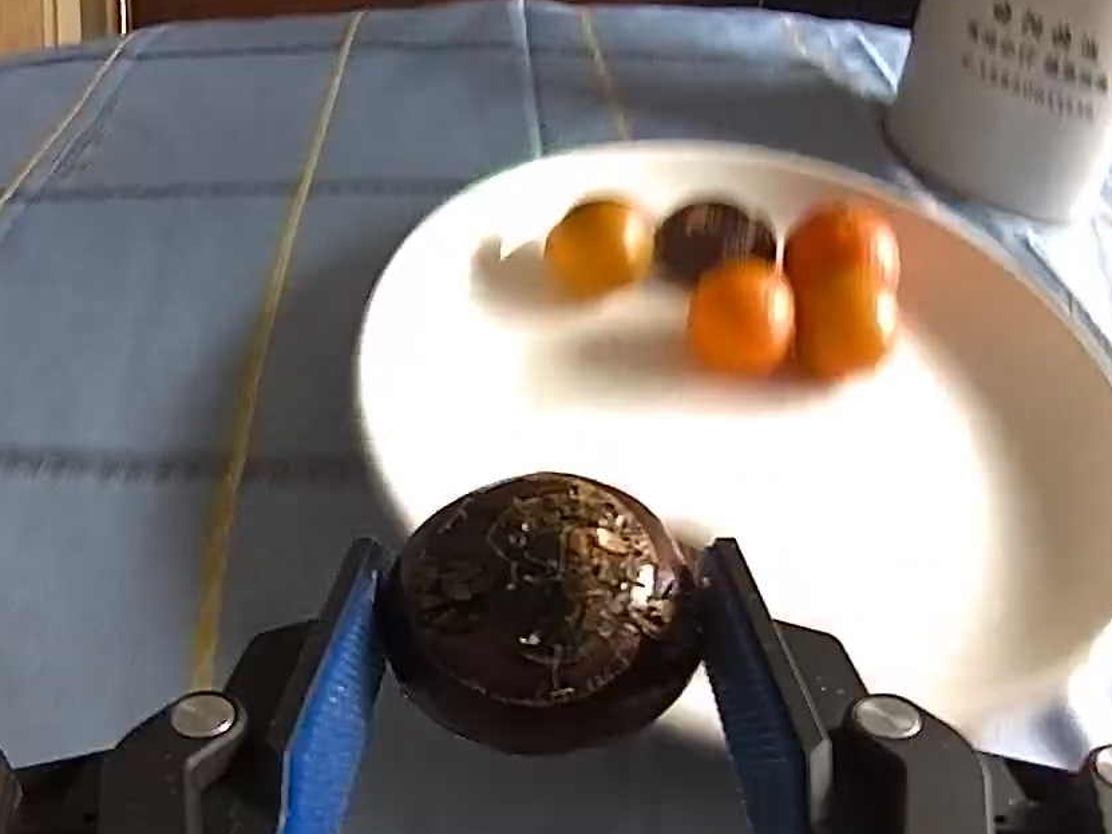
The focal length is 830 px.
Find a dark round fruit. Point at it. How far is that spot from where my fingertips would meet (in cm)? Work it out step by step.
Where the fingertips would meet: pixel (541, 572), depth ≈ 13.1 cm
Dark round fruit: pixel (542, 627), depth ≈ 9.9 cm
Forward = object depth − fingertip depth = 9.9 − 13.1 = -3.2 cm
Right of the fingertips ≈ 0.0 cm
Down from the fingertips ≈ -0.1 cm
Total distance = √(forward² + right² + down²) = √((-3.2)² + 0.0² + (-0.1)²) = 3.2 cm
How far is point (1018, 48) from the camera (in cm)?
34.7
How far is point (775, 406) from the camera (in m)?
0.264
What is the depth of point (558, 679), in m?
0.096
